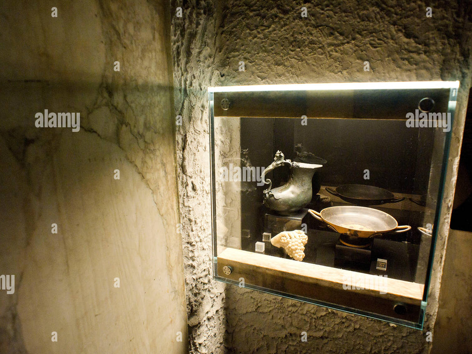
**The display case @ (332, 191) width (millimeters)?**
634 mm

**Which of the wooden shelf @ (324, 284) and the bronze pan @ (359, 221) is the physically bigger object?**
the wooden shelf

